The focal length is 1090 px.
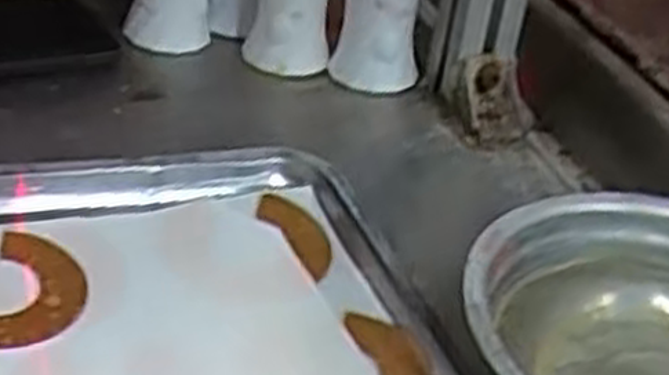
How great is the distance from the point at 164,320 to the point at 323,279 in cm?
8.4

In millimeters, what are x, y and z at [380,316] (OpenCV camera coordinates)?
(22, 64, 539)

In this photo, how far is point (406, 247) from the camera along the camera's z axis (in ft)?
2.08

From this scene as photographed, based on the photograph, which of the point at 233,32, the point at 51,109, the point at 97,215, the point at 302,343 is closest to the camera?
the point at 302,343

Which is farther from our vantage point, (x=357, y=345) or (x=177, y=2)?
(x=177, y=2)

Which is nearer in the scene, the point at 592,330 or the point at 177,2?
the point at 592,330

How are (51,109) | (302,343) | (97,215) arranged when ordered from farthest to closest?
(51,109) > (97,215) > (302,343)

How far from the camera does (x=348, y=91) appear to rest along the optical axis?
0.74m

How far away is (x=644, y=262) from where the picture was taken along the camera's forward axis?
0.55 meters

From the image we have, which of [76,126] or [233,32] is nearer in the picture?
[76,126]

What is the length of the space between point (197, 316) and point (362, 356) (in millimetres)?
80

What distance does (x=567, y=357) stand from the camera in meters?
0.52

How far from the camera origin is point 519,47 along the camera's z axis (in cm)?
71.6

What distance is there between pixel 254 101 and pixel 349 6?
3.61 inches

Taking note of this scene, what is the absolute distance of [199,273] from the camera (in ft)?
1.79

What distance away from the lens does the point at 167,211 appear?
0.58m

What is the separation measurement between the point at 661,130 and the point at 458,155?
122 millimetres

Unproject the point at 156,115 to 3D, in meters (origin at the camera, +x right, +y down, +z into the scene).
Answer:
(-0.117, -0.048, 0.708)

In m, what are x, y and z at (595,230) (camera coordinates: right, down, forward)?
(0.129, 0.022, 0.551)

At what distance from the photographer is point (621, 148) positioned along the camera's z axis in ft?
2.40

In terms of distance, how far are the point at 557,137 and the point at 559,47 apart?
70 mm

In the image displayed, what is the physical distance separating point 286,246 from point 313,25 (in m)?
0.23

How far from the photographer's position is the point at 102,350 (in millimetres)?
485
